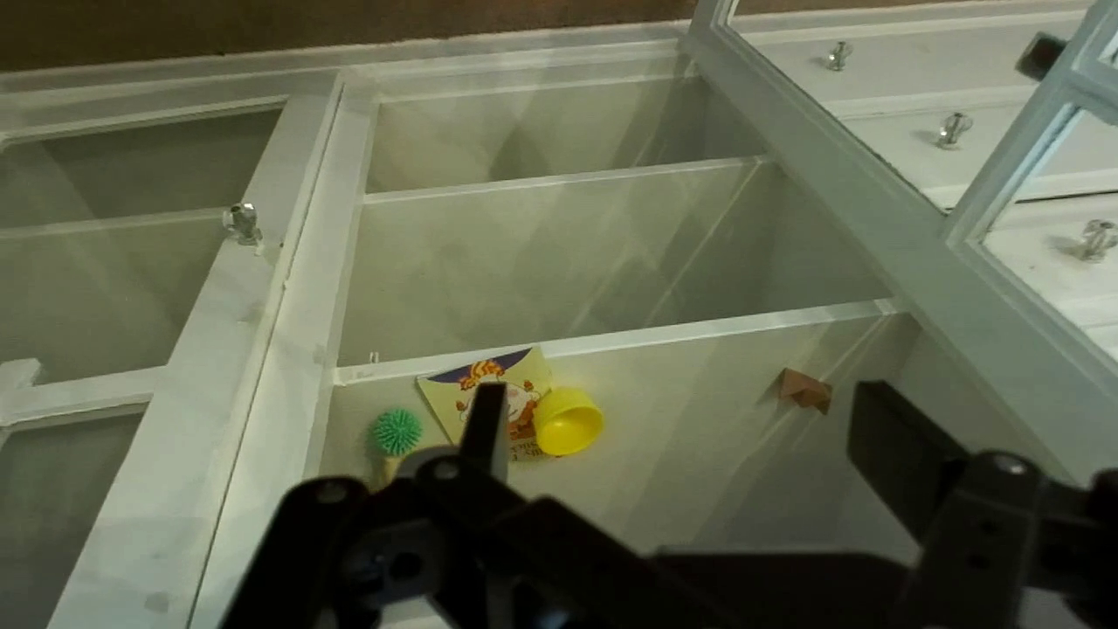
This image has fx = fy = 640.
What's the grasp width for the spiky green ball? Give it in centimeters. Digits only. 4.1
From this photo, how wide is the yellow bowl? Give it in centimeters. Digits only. 5.9
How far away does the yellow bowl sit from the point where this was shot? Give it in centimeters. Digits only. 53.6
